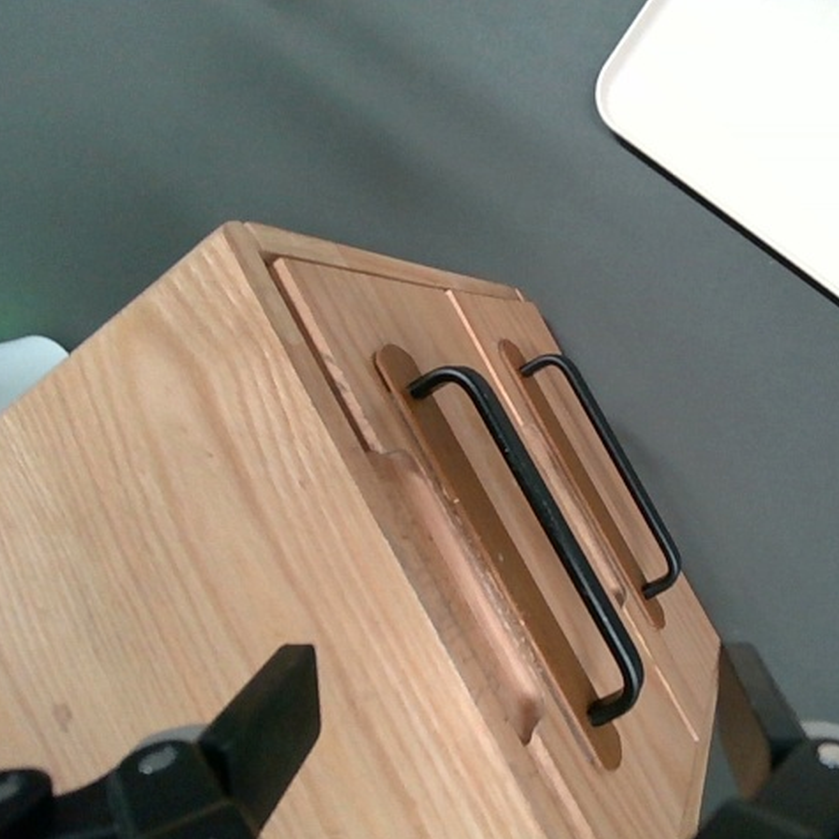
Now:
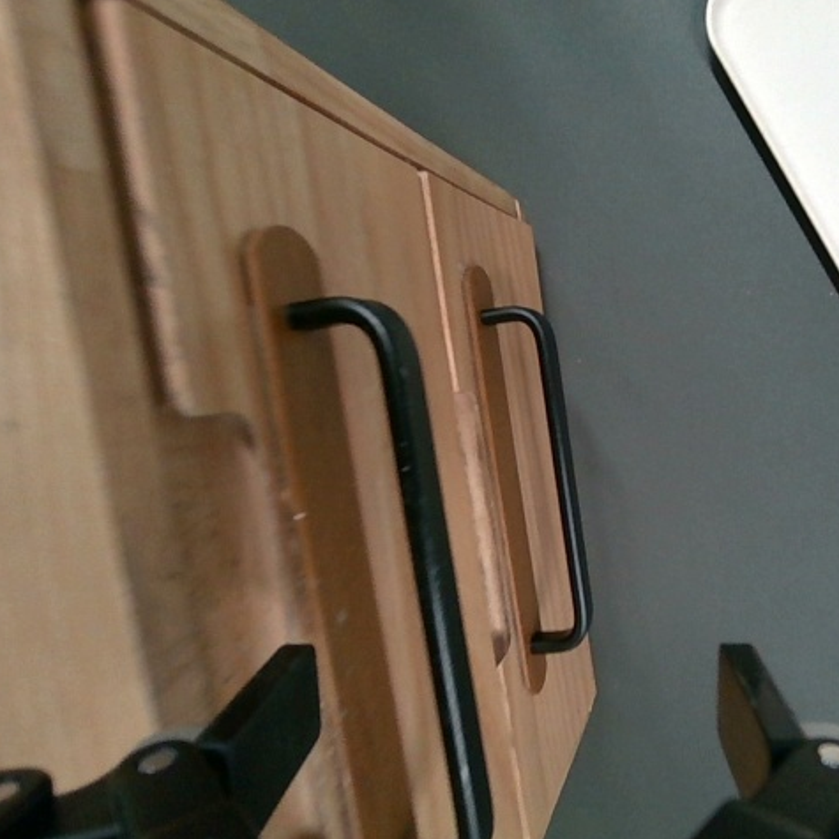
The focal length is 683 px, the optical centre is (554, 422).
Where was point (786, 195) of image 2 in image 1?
[707, 206]
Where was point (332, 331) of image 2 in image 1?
[435, 395]
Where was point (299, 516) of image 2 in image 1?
[456, 501]
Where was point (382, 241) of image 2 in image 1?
[440, 339]
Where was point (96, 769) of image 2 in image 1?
[401, 652]
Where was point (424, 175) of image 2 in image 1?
[449, 292]
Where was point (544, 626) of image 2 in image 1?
[648, 578]
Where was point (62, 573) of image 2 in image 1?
[351, 549]
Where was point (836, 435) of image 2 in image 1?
[820, 364]
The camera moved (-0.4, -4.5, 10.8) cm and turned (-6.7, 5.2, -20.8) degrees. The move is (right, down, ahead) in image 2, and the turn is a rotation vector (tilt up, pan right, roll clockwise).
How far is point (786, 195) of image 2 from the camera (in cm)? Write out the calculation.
Same point in image 1: (707, 206)
Lens distortion: small
With the camera's turn undone = (707, 206) rotated by (6.7, -5.2, 20.8) degrees = (731, 182)
Parallax in x = 731 - 786 = -55 px
Pixels from centre = 731 - 554 = 177 px
Depth = (focal length * move right - pixels from centre * move ahead) / parallax = (683 * (-0.4) - 177 * 10.8) / (-55) = (-273.2 - 1911.6) / (-55) = -2184.8 / (-55) = 39.7 cm
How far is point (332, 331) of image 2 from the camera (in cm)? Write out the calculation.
Same point in image 1: (435, 395)
Lens distortion: small
With the camera's turn undone = (435, 395) rotated by (6.7, -5.2, 20.8) degrees = (402, 261)
Parallax in x = 402 - 332 = 70 px
Pixels from centre = 402 - 554 = -152 px
Depth = (focal length * move right - pixels from centre * move ahead) / parallax = (683 * (-0.4) - (-152) * 10.8) / 70 = (-273.2 - (-1641.6)) / 70 = 1368.4 / 70 = 19.5 cm
